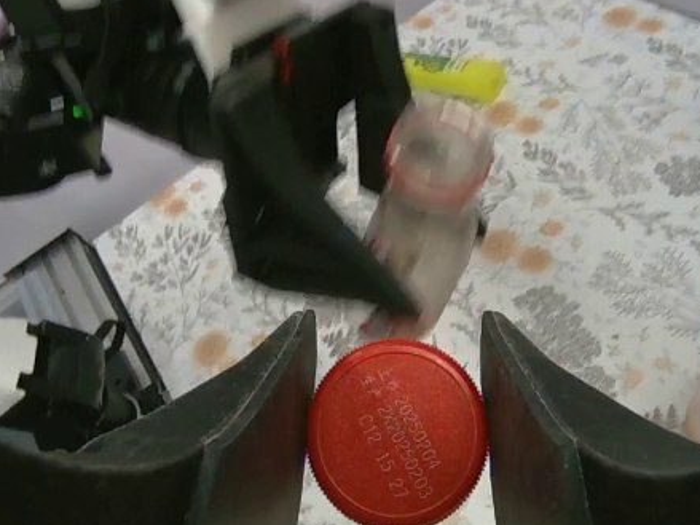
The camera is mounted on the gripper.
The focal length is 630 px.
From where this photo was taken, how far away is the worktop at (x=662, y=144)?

60cm

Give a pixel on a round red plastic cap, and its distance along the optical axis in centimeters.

(x=396, y=436), 13cm

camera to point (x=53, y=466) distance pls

4cm

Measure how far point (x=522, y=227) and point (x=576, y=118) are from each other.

15cm

